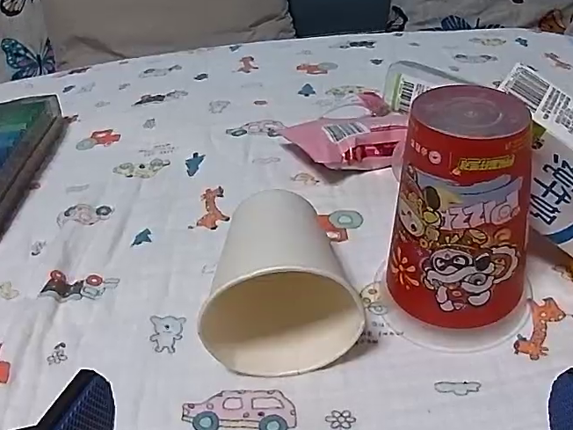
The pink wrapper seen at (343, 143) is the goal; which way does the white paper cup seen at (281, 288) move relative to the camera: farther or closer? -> farther
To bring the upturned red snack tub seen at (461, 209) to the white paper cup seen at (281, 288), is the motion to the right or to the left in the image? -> left
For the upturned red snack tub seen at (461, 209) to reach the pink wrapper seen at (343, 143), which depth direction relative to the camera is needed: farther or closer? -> farther
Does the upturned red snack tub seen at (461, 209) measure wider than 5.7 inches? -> nope
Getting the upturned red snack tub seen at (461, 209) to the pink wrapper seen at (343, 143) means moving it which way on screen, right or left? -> left
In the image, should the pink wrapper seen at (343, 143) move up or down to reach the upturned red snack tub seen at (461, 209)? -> down
